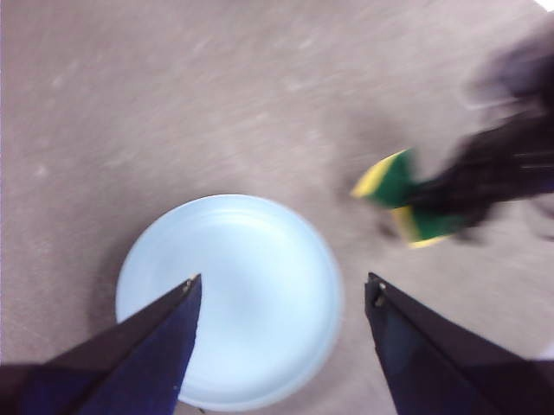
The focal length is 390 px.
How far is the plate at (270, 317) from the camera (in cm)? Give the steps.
True span: about 20.3 cm
Edge pixels: (167, 213), (302, 384)
Span in the image = sqrt((302 - 167)^2 + (384 - 213)^2) = 218 px
Depth = focal length * true span / span in the image = 390 * 20.3 / 218 = 36.3 cm
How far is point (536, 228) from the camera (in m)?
0.506
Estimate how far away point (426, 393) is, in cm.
9.0
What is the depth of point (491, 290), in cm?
44.6
